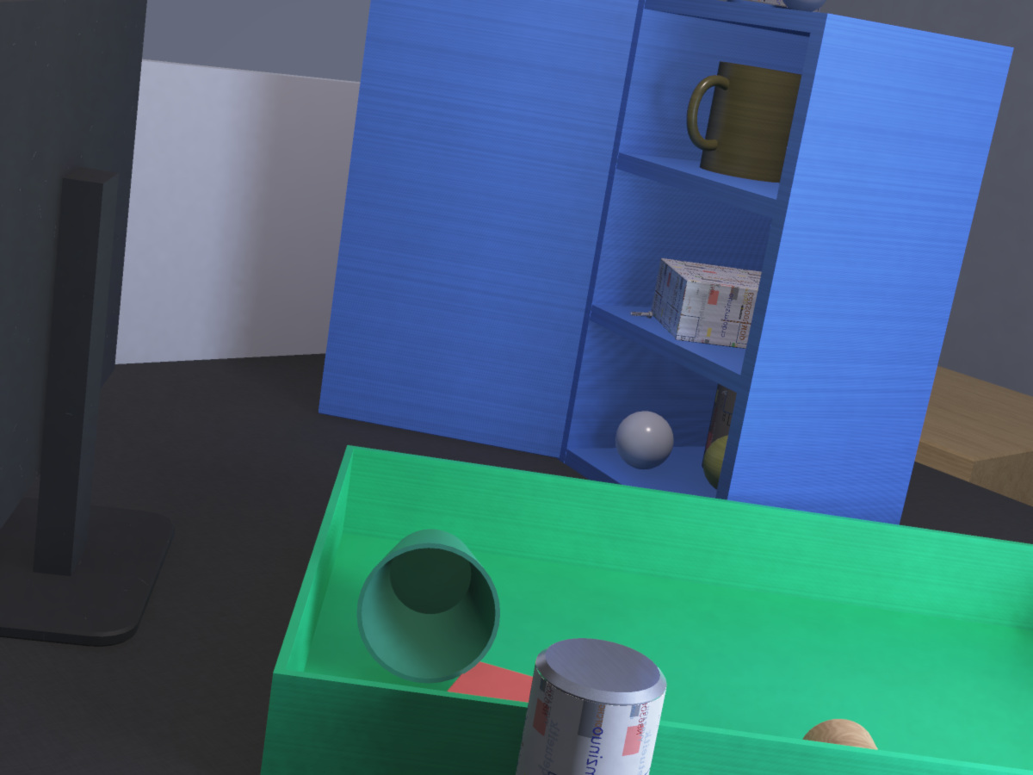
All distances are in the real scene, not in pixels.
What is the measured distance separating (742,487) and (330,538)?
392 millimetres

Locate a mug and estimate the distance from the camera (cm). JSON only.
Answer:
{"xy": [745, 120], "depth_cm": 128.1}

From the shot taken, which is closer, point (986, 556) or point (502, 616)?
point (502, 616)

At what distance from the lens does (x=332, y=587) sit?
3.420 ft

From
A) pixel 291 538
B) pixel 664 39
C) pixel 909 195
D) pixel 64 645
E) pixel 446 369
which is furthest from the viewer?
pixel 446 369

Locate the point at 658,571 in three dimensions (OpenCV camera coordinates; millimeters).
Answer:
(115, 149, 1161)

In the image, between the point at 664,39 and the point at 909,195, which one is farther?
the point at 664,39

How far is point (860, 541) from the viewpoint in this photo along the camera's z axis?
3.798 feet

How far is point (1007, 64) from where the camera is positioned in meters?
1.214

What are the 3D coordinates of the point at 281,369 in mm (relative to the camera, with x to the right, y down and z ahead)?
(-262, -20, 1598)

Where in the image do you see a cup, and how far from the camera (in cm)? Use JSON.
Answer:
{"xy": [429, 609], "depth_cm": 99.1}

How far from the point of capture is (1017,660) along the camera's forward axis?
1.113 m

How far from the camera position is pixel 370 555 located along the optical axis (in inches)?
43.77

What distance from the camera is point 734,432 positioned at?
1199 millimetres

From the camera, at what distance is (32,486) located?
3.763ft

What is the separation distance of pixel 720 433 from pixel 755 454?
0.188 metres

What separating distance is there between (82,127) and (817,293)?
595 millimetres

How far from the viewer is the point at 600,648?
28.71 inches

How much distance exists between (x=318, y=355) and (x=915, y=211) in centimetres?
75.0
